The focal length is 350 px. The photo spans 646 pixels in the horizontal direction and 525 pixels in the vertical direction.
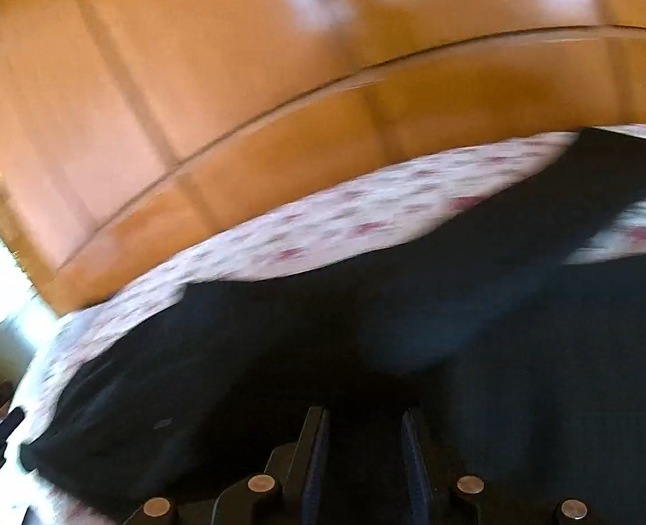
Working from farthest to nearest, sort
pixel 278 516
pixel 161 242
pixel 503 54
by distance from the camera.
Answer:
pixel 161 242 → pixel 503 54 → pixel 278 516

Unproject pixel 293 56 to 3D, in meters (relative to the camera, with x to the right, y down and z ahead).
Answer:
(-0.052, -0.314, 0.458)

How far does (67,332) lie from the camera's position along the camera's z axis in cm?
76.0

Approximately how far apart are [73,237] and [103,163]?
1.084 ft

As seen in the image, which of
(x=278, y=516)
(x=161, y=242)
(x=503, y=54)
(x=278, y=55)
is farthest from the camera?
(x=161, y=242)

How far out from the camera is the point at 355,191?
0.452 m

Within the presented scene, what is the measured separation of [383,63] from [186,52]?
0.327 meters

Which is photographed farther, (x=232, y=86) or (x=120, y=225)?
(x=120, y=225)

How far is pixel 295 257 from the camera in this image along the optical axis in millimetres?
375

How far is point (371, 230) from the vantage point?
0.338 metres

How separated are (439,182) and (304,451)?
336 mm

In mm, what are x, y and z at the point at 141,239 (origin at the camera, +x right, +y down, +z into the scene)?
(-448, -73, 776)

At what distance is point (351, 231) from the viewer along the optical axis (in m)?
0.357

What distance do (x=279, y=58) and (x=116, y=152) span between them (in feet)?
1.382

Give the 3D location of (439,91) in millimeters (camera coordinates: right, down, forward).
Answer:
(155, -250, 432)

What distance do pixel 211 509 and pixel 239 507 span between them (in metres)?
0.011

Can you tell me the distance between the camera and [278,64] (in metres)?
0.472

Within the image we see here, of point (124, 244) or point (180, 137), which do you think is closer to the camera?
point (180, 137)

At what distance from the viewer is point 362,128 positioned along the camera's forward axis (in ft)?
1.639

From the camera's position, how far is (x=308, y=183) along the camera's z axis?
0.580m

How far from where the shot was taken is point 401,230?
1.015 feet

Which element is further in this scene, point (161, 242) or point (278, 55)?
point (161, 242)

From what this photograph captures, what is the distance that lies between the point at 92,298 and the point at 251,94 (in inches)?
36.90
